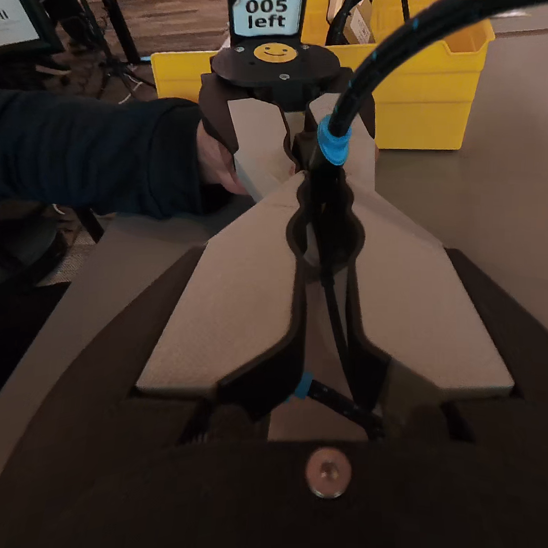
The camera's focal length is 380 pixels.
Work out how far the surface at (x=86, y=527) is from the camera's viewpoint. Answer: I'd estimate 5.4 cm.
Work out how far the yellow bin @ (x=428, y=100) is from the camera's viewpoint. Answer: I'd estimate 28.1 cm.
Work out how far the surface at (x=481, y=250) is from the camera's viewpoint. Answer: I'd estimate 24.6 cm.
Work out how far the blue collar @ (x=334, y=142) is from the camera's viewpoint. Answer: I'd estimate 11.7 cm.
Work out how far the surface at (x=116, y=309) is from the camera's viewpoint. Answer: I'd estimate 27.9 cm.
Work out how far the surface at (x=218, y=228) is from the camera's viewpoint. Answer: I'd estimate 31.2 cm.
